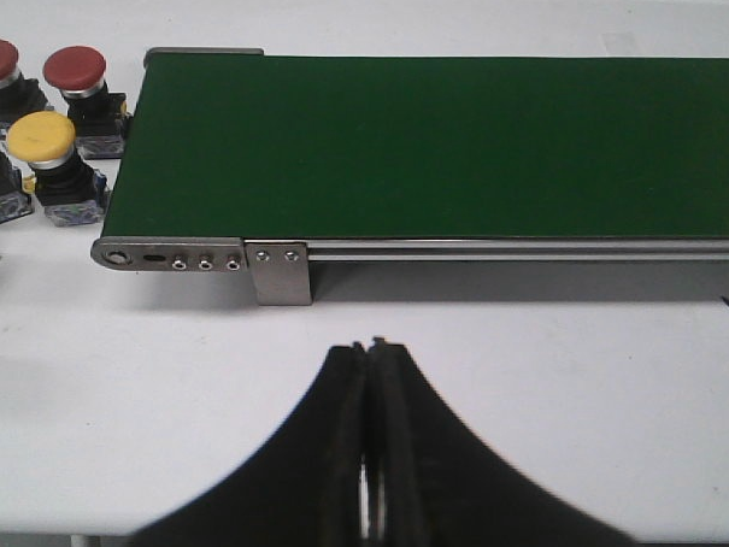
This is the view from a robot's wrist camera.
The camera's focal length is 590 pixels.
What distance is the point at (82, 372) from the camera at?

351 millimetres

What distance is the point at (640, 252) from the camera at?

334 millimetres

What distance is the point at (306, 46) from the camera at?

505 millimetres

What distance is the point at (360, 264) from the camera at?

394 millimetres

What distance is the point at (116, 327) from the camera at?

366 millimetres

